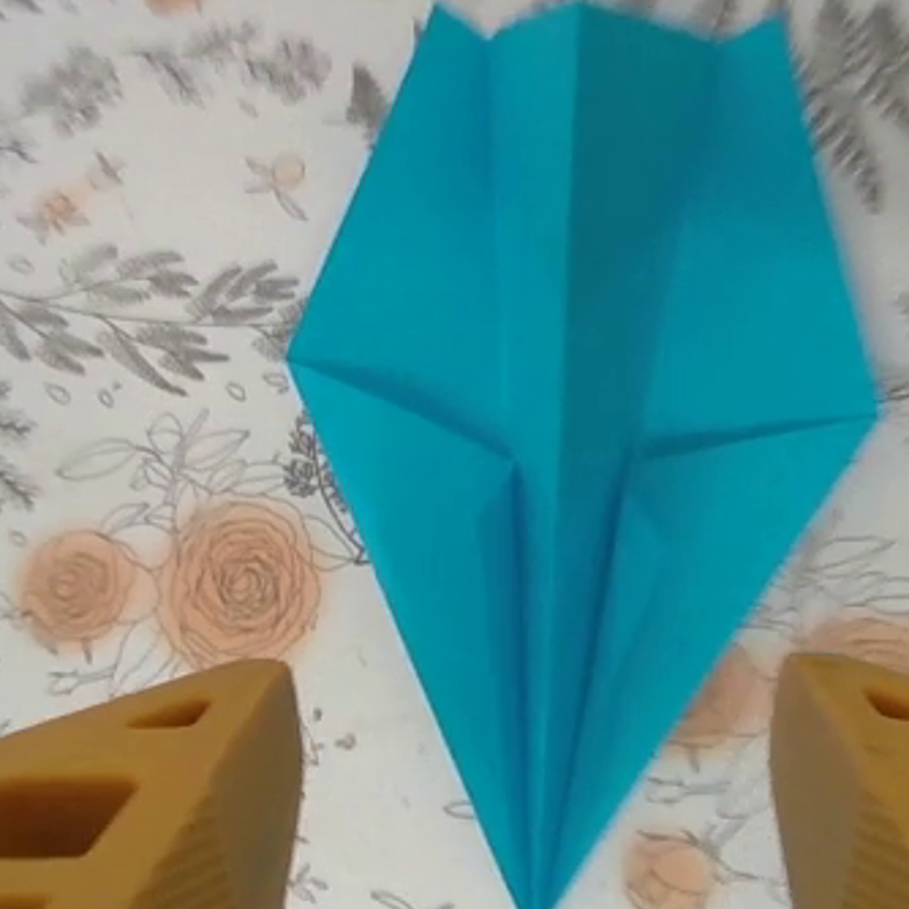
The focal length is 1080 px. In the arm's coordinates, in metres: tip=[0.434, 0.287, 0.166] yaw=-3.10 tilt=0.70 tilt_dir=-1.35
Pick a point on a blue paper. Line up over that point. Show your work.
Blue paper: pixel (578, 357)
Going straight down, the gripper lands at: (634, 629)
Offset right in the image ≈ -0.009 m
Offset up in the image ≈ 0.055 m
Image right, in the arm's axes = (cos(yaw), sin(yaw)) = (cos(-3.10), sin(-3.10)) = (-0.999, -0.042)
Image up, in the arm's axes = (-sin(yaw), cos(yaw)) = (0.042, -0.999)
Move = offset right · image right + offset up · image up = -0.009 · (-0.999, -0.042) + 0.055 · (0.042, -0.999) = (0.011, -0.055) m
New position = tip + move = (0.434, 0.287) + (0.011, -0.055) = (0.445, 0.232) m
Length of the move = √(0.011² + (-0.055)²) = 0.056 m
Lined up before the move (within 0.02 m)? 0.056 ≥ 0.02, so no
